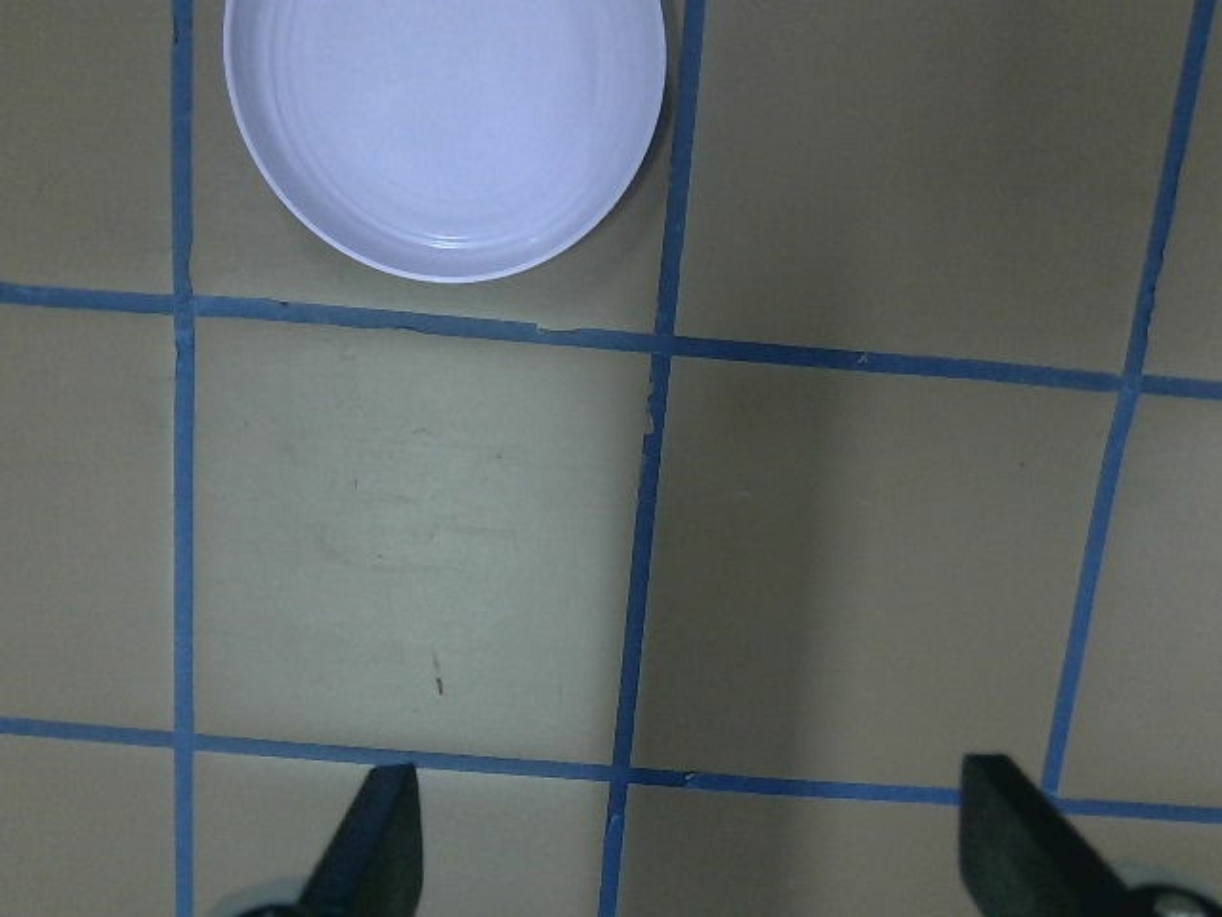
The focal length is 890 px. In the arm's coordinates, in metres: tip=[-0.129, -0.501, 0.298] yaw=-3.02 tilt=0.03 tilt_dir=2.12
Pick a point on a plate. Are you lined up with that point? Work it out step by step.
Plate: pixel (451, 142)
Going straight down, the gripper lands at: (636, 488)
Error right in the image ≈ -0.085 m
Error up in the image ≈ 0.175 m
Image right, in the arm's axes = (cos(yaw), sin(yaw)) = (cos(-3.02), sin(-3.02)) = (-0.993, -0.121)
Image up, in the arm's axes = (-sin(yaw), cos(yaw)) = (0.121, -0.993)
Move = error right × image right + error up × image up = -0.085 × (-0.993, -0.121) + 0.175 × (0.121, -0.993) = (0.106, -0.163) m
New position = tip + move = (-0.129, -0.501) + (0.106, -0.163) = (-0.023, -0.664) m
Length of the move = √(0.106² + (-0.163)²) = 0.194 m
Lined up (within 0.02 m)? 0.194 ≥ 0.02, so no
